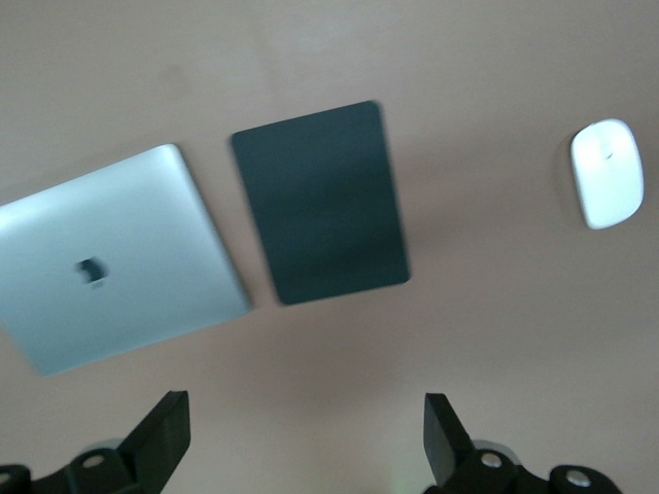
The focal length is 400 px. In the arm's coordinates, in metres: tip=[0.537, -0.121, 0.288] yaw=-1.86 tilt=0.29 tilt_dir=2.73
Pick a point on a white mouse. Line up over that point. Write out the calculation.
White mouse: pixel (604, 151)
Going straight down, the gripper lands at: (332, 207)
Offset right in the picture ~ 0.278 m
Offset up in the picture ~ 0.060 m
Picture right, in the arm's axes = (cos(yaw), sin(yaw)) = (cos(-1.86), sin(-1.86)) = (-0.285, -0.958)
Picture up, in the arm's axes = (-sin(yaw), cos(yaw)) = (0.958, -0.285)
Move = offset right * picture right + offset up * picture up = 0.278 * (-0.285, -0.958) + 0.060 * (0.958, -0.285) = (-0.022, -0.283) m
Goal = tip + move = (0.537, -0.121) + (-0.022, -0.283) = (0.515, -0.404) m
Length of the move = sqrt((-0.022)**2 + (-0.283)**2) = 0.284 m
Lined up already (within 0.02 m)? 0.284 >= 0.02, so no
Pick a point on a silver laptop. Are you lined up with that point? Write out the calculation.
Silver laptop: pixel (115, 265)
Going straight down, the gripper lands at: (332, 207)
Offset right in the picture ~ -0.249 m
Offset up in the picture ~ -0.060 m
Picture right, in the arm's axes = (cos(yaw), sin(yaw)) = (cos(-1.86), sin(-1.86)) = (-0.285, -0.958)
Picture up, in the arm's axes = (-sin(yaw), cos(yaw)) = (0.958, -0.285)
Move = offset right * picture right + offset up * picture up = -0.249 * (-0.285, -0.958) + (-0.060) * (0.958, -0.285) = (0.013, 0.256) m
Goal = tip + move = (0.537, -0.121) + (0.013, 0.256) = (0.550, 0.135) m
Length of the move = sqrt(0.013**2 + 0.256**2) = 0.256 m
Lined up (within 0.02 m)? 0.256 >= 0.02, so no
